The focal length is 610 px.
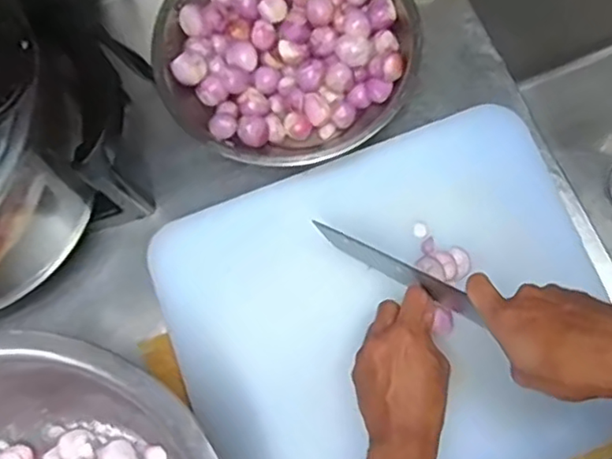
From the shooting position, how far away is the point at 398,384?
0.451m

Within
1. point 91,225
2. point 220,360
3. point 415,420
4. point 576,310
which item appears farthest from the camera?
point 91,225

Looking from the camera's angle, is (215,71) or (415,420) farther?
(215,71)

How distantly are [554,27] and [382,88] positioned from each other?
74.9 centimetres

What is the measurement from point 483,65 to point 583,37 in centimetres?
67.4

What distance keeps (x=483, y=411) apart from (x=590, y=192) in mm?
550

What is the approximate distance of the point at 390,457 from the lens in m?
0.431

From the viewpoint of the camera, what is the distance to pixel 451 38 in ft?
2.214

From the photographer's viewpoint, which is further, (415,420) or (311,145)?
(311,145)

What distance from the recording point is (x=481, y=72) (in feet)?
2.135

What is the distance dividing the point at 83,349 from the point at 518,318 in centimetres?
32.1

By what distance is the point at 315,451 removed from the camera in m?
0.579

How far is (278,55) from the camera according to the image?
0.651 meters

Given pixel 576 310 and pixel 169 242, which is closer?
pixel 576 310

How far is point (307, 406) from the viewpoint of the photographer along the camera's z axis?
592 millimetres

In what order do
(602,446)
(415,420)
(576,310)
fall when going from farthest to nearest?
(602,446), (415,420), (576,310)

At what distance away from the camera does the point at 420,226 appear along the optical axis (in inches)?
22.81

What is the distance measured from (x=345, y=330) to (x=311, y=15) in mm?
312

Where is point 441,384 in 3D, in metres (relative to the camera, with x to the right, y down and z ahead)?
(0.106, 0.121, 0.460)

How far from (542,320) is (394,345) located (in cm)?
12.7

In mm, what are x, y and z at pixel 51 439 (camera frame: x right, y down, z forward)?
(-231, 196, 594)

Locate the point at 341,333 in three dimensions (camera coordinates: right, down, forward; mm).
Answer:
(37, 105, 604)

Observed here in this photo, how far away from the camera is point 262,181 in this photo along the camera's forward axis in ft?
2.280
